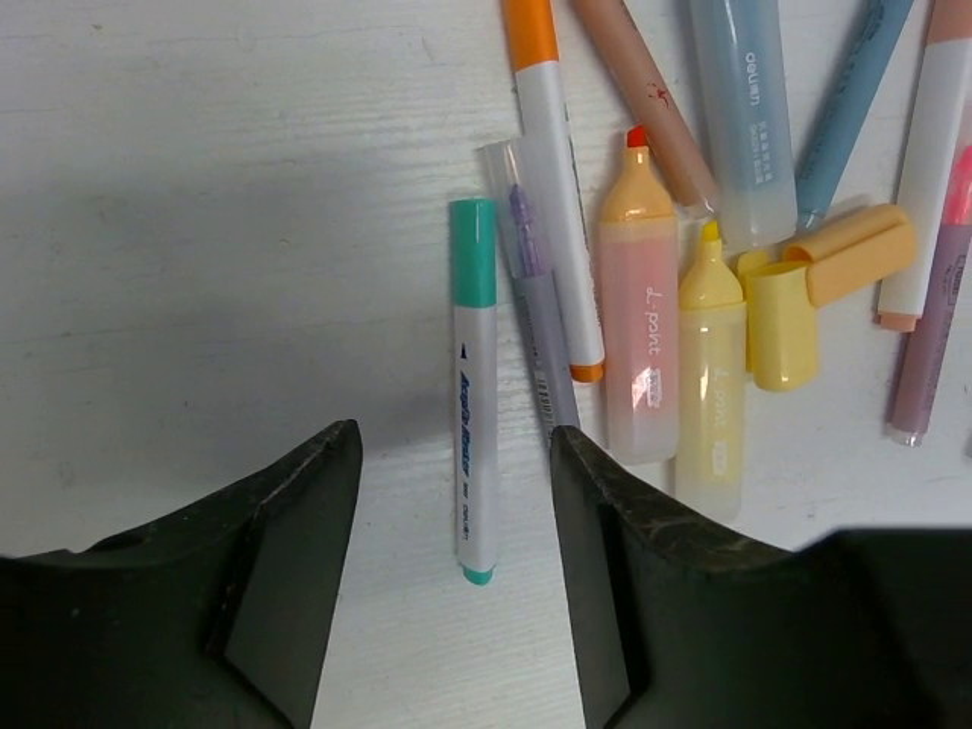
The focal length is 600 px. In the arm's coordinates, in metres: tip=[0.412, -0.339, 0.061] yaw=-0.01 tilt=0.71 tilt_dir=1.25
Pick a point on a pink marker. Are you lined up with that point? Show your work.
Pink marker: pixel (927, 345)
Where the gripper would land if lowered straight down: (428, 399)
Error right in the picture ≈ 0.178 m
Error up in the picture ≈ 0.011 m
Picture right, in the arm's axes = (cos(yaw), sin(yaw)) = (cos(-0.01), sin(-0.01)) = (1.000, -0.010)
Picture up, in the arm's axes = (-sin(yaw), cos(yaw)) = (0.010, 1.000)
Move = error right * picture right + error up * picture up = 0.178 * (1.000, -0.010) + 0.011 * (0.010, 1.000) = (0.178, 0.009) m
Target = tip + move = (0.412, -0.339) + (0.178, 0.009) = (0.590, -0.330) m
Distance to move = sqrt(0.178^2 + 0.009^2) = 0.178 m
Lined up (within 0.02 m)? 0.178 >= 0.02, so no
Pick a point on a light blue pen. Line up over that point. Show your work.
Light blue pen: pixel (848, 105)
Where the gripper would land if lowered straight down: (428, 399)
Error right in the picture ≈ 0.130 m
Error up in the picture ≈ 0.088 m
Picture right, in the arm's axes = (cos(yaw), sin(yaw)) = (cos(-0.01), sin(-0.01)) = (1.000, -0.010)
Picture up, in the arm's axes = (-sin(yaw), cos(yaw)) = (0.010, 1.000)
Move = error right * picture right + error up * picture up = 0.130 * (1.000, -0.010) + 0.088 * (0.010, 1.000) = (0.131, 0.087) m
Target = tip + move = (0.412, -0.339) + (0.131, 0.087) = (0.543, -0.252) m
Distance to move = sqrt(0.131^2 + 0.087^2) = 0.157 m
Already lined up (within 0.02 m)? 0.157 >= 0.02, so no
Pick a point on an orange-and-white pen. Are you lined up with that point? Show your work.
Orange-and-white pen: pixel (532, 34)
Where the gripper would land if lowered straight down: (428, 399)
Error right in the picture ≈ 0.027 m
Error up in the picture ≈ 0.101 m
Picture right, in the arm's axes = (cos(yaw), sin(yaw)) = (cos(-0.01), sin(-0.01)) = (1.000, -0.010)
Picture up, in the arm's axes = (-sin(yaw), cos(yaw)) = (0.010, 1.000)
Move = error right * picture right + error up * picture up = 0.027 * (1.000, -0.010) + 0.101 * (0.010, 1.000) = (0.028, 0.101) m
Target = tip + move = (0.412, -0.339) + (0.028, 0.101) = (0.440, -0.238) m
Distance to move = sqrt(0.028^2 + 0.101^2) = 0.105 m
Lined up (within 0.02 m)? 0.105 >= 0.02, so no
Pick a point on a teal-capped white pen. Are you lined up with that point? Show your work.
Teal-capped white pen: pixel (471, 216)
Where the gripper would land if lowered straight down: (428, 399)
Error right in the picture ≈ 0.011 m
Error up in the picture ≈ 0.054 m
Picture right, in the arm's axes = (cos(yaw), sin(yaw)) = (cos(-0.01), sin(-0.01)) = (1.000, -0.010)
Picture up, in the arm's axes = (-sin(yaw), cos(yaw)) = (0.010, 1.000)
Move = error right * picture right + error up * picture up = 0.011 * (1.000, -0.010) + 0.054 * (0.010, 1.000) = (0.012, 0.054) m
Target = tip + move = (0.412, -0.339) + (0.012, 0.054) = (0.424, -0.285) m
Distance to move = sqrt(0.012^2 + 0.054^2) = 0.055 m
Lined up (within 0.02 m)? 0.055 >= 0.02, so no
